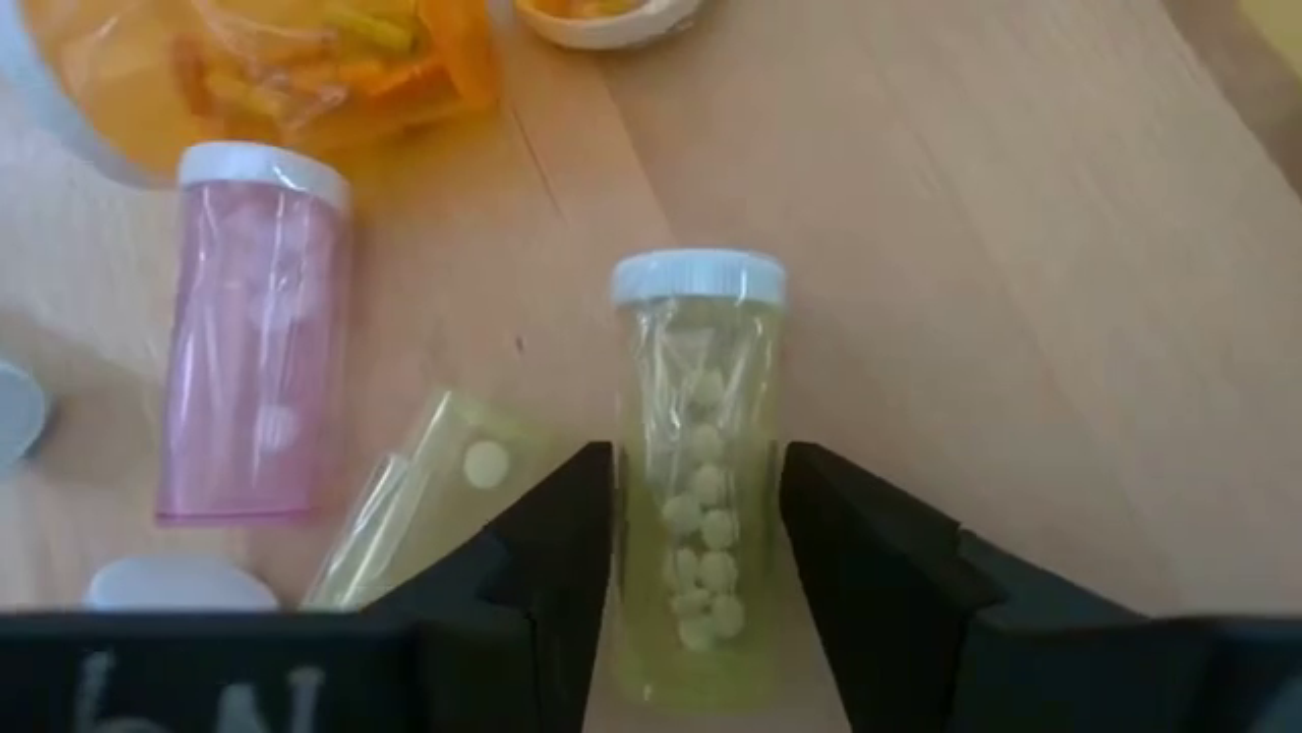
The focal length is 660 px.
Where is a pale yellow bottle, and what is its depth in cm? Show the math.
Location: (418, 518)
Edge pixels: (316, 577), (514, 414)
Span in pixels = √((514 − 316)² + (577 − 414)²) = 256 px
Real span ≈ 4.7 cm
Distance = focal length × real span ÷ span in pixels = 660 × 4.7 ÷ 256 = 12.1 cm
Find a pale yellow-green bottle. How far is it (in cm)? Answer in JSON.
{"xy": [694, 408], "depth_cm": 9.9}
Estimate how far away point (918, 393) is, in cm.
11.0
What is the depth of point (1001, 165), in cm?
11.4
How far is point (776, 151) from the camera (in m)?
0.120
